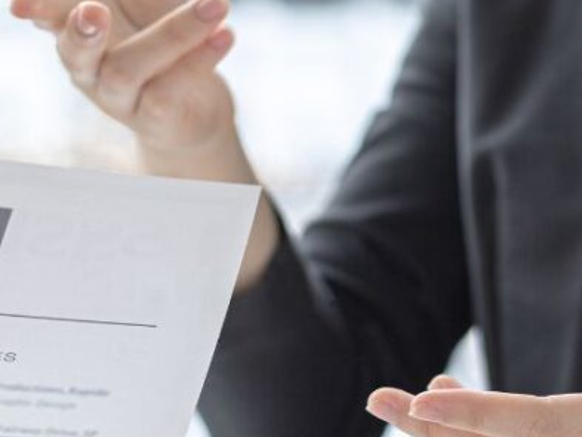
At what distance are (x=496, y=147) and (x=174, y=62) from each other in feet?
1.04

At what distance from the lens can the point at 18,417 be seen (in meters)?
0.63

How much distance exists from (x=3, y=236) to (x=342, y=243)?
0.53m

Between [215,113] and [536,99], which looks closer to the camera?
[215,113]

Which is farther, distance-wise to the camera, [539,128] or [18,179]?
[539,128]

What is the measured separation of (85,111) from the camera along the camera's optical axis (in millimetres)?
4378

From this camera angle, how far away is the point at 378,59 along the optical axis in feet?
16.1

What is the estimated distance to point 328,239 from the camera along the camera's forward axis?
1.19 meters

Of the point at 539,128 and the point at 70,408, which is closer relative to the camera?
the point at 70,408

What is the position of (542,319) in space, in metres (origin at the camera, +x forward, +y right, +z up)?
(1.12, 0.17, -0.07)

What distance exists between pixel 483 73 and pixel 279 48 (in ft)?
12.0

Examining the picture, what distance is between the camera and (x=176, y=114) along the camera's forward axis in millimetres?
937

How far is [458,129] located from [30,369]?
2.08 feet

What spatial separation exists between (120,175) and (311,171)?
3843mm

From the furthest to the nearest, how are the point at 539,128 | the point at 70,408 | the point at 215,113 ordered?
the point at 539,128, the point at 215,113, the point at 70,408

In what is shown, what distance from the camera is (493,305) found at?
1168 mm

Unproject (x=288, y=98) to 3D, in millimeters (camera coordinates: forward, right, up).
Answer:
(4587, -8, 343)

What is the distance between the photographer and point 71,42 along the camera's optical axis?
2.82ft

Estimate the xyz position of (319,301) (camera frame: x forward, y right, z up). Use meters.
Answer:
(1.10, 0.02, -0.06)

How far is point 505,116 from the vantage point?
3.80ft

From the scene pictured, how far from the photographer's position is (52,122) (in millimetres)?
4431

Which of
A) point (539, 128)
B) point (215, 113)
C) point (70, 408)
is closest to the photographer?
point (70, 408)

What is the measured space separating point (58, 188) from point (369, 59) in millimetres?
4248
